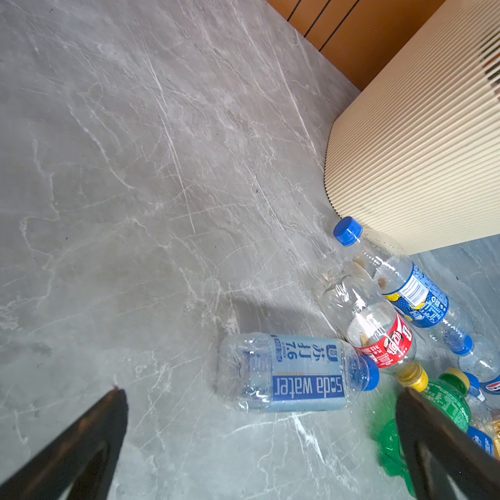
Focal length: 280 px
To slide the blue-capped bottle at column 435, row 313 toward the blue-labelled bottle at column 277, row 372, which way do I push it, left or right, from the camera's view? left
Cutting a strip off one side of this photo to lose the blue-capped bottle at column 435, row 313 but keep the blue-labelled bottle at column 277, row 372, which side should I cut, right or left? right
Is `depth(the blue-labelled bottle at column 277, row 372) - depth(the blue-capped bottle at column 435, row 313)` negative or positive? negative
Which edge of the photo, left or right, is the cream slatted bin at column 493, row 136 nearer to? right
After a left-right mirror of this image, would the part of the cream slatted bin at column 493, row 136 sit in the left or right half? left
